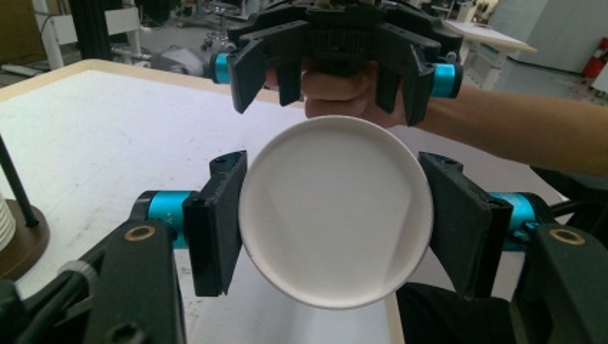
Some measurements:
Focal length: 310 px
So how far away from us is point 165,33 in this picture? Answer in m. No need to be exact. 3.21 m
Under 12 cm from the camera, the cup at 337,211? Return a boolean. true
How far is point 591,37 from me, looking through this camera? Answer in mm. 4424 mm
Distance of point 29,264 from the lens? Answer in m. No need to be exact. 0.23 m
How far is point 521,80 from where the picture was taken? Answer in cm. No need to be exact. 405 cm
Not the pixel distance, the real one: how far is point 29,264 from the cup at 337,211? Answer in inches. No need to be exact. 10 in
